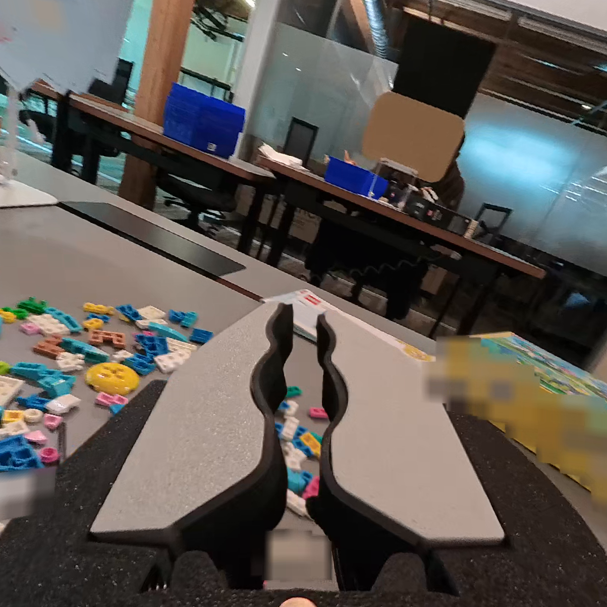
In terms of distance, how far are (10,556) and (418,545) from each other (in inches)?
2.38

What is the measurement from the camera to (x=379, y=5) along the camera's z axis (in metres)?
3.64

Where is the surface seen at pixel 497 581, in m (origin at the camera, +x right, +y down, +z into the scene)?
(0.027, 0.040, 0.054)

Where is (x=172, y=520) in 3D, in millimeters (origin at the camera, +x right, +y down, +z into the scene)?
(-21, 35, 61)

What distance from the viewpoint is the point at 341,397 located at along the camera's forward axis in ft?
0.29

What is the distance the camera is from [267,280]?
0.59 metres

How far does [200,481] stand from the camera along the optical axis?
2.66 inches

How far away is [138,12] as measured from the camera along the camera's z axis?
3975mm

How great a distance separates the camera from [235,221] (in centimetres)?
408.8

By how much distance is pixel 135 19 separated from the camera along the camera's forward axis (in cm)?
397.5

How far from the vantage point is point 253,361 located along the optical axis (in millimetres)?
99

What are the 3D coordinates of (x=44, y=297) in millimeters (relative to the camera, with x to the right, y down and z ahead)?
(-206, -2, 324)

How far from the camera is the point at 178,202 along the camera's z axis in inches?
122.05
